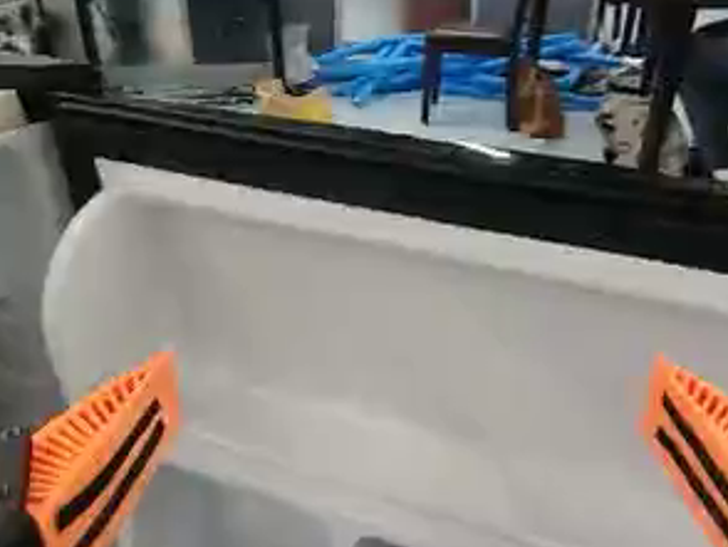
| farther from viewpoint the point at (139, 508) vs the point at (243, 70) | point at (243, 70) |
| 3D distance between the point at (139, 508) and the point at (219, 60) (metres) | 3.22 |
| the point at (167, 30) depth (from camera) (metres) | 3.16 |
| range the point at (243, 70) to the point at (355, 28) (metres) | 0.74 |
| the point at (189, 21) z distance from camera (metres) | 3.14 |
| sensor-to-point at (224, 456) distance (metres) | 0.34 |
| line length the point at (167, 30) to the point at (224, 456) (metres) | 3.29 |
